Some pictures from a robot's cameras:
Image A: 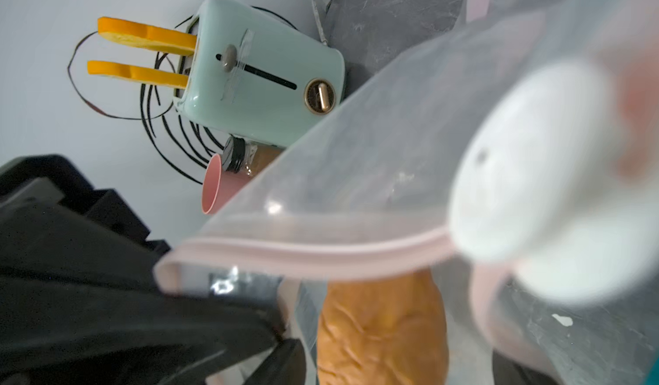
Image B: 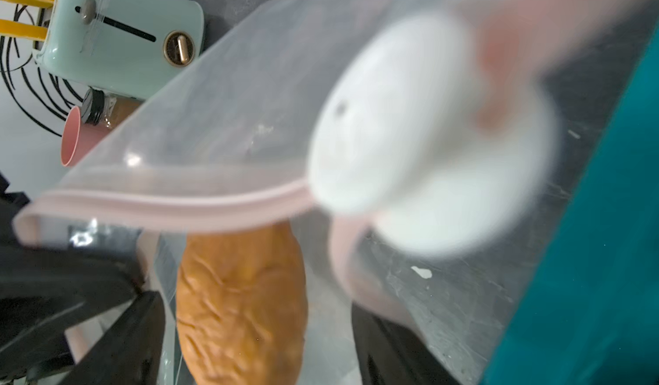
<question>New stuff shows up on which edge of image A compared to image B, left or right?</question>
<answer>left</answer>
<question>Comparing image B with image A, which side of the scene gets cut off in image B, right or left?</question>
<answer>left</answer>
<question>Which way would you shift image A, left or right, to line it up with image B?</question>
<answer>left</answer>
